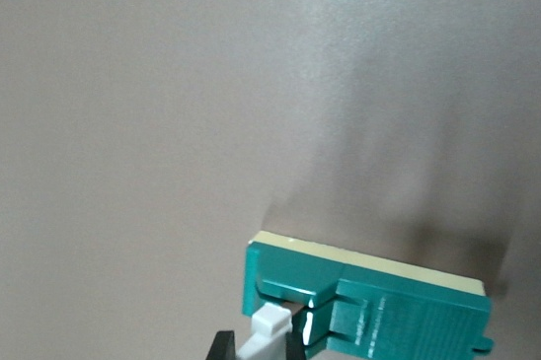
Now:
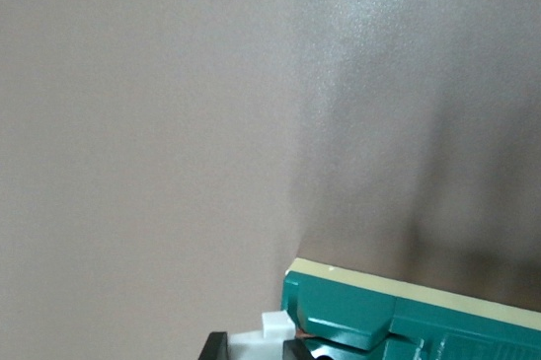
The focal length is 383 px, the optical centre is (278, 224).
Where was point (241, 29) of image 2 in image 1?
[208, 20]
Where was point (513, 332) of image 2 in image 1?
[444, 293]
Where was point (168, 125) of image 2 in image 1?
[144, 108]
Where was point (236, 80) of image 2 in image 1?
[204, 67]
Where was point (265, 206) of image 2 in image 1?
[232, 183]
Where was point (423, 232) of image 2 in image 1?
[371, 206]
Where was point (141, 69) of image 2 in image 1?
[119, 56]
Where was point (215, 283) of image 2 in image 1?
[189, 256]
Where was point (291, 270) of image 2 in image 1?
[254, 241]
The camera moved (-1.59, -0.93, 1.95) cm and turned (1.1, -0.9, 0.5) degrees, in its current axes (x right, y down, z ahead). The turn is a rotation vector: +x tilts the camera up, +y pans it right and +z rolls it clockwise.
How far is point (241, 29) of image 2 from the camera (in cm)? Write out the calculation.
Same point in image 1: (208, 20)
Lens distortion: small
Corrected for the turn = (208, 20) rotated by (-1.1, 0.9, -0.5) degrees = (213, 30)
Shift in x = 213 - 241 = -28 px
Pixels from centre = 213 - 278 = -65 px
Depth = (focal length * move right - pixels from centre * move ahead) / shift = (383 * (-1.59) - (-65) * 1.95) / (-28) = (-608.97 - (-126.75)) / (-28) = -482.22 / (-28) = 17.2 cm
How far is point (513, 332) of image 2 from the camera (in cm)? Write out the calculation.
Same point in image 1: (444, 293)
Lens distortion: small
Corrected for the turn = (444, 293) rotated by (-1.1, 0.9, -0.5) degrees = (452, 300)
Shift in x = 452 - 513 = -61 px
Pixels from centre = 452 - 278 = 174 px
Depth = (focal length * move right - pixels from centre * move ahead) / shift = (383 * (-1.59) - 174 * 1.95) / (-61) = (-608.97 - 339.3) / (-61) = -948.27 / (-61) = 15.5 cm
